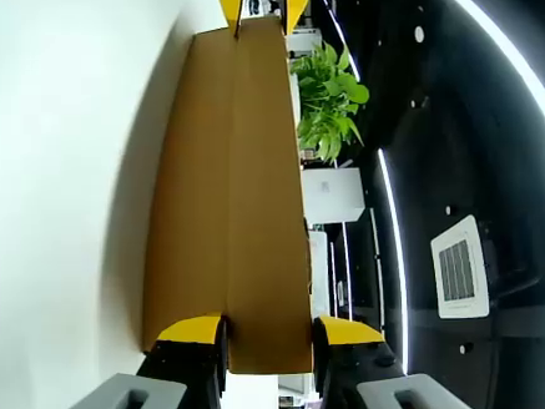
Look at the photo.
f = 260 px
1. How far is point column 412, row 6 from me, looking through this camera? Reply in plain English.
The depth of point column 412, row 6 is 232.8 centimeters.
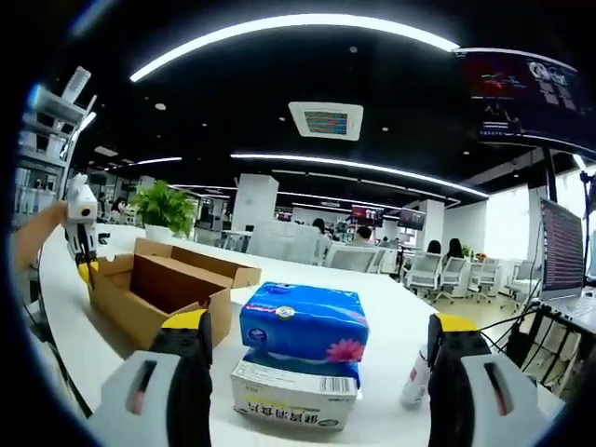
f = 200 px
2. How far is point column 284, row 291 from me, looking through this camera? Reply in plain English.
The depth of point column 284, row 291 is 22.9 centimeters.
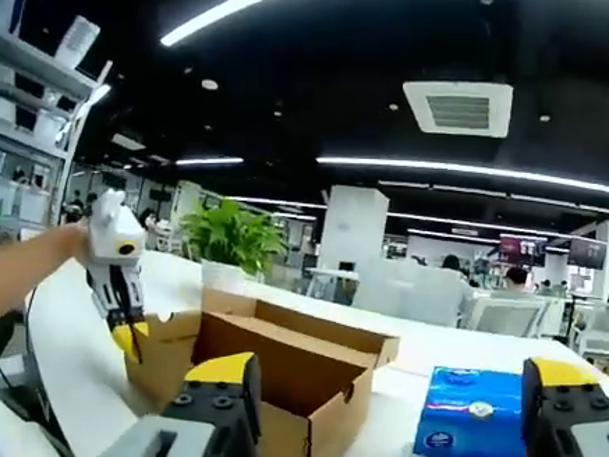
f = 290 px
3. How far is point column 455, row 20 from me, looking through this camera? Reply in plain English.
The depth of point column 455, row 20 is 152.2 centimeters.
